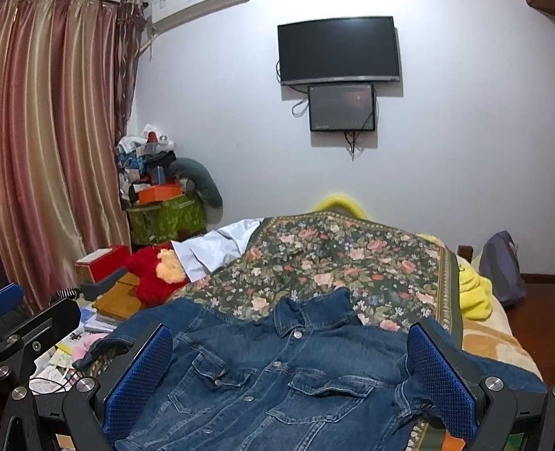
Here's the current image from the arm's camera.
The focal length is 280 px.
What's the range from the camera to the yellow blanket at (474, 294)?

0.58 m.

What is the distance between the camera and the surface at (195, 217)?

2.00 m.

Roughly how far is the surface at (349, 126) from the yellow blanket at (474, 294) in the actual scene?

1.25 m.

Distance, the surface at (413, 171) to the surface at (292, 193)?

0.82 m.

Work out how far the surface at (195, 217) is from the surface at (288, 124).

0.93 m.

Tell me how far into the scene the surface at (352, 142) sits, measured from the camera.

1.65 m.

Compared with the surface at (413, 171), is the surface at (292, 193) closer to the camera? Write 1 for yes and 0 for no.

0

Work out how far the surface at (288, 124) is from the camera's viewpoint.

1.76 m.

